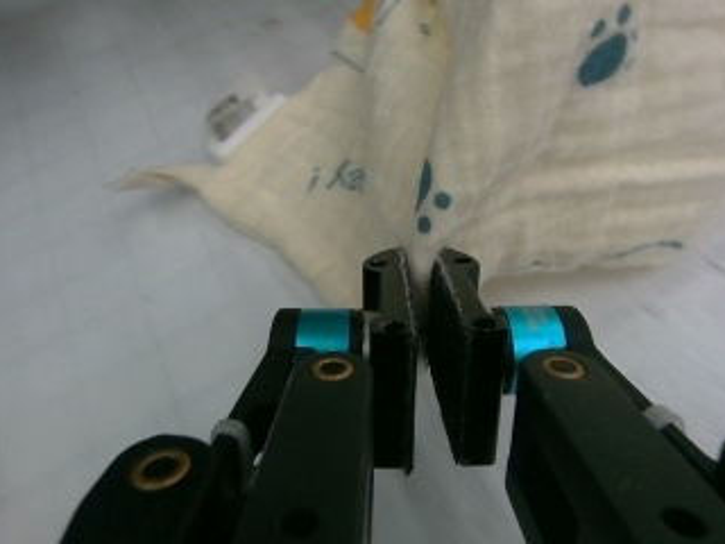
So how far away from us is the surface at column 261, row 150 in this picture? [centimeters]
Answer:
approximately 17.6cm
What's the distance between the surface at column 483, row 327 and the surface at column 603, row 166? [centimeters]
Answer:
approximately 5.0cm
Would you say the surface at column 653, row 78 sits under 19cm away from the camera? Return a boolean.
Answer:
true
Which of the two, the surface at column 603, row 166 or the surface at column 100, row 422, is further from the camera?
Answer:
the surface at column 100, row 422
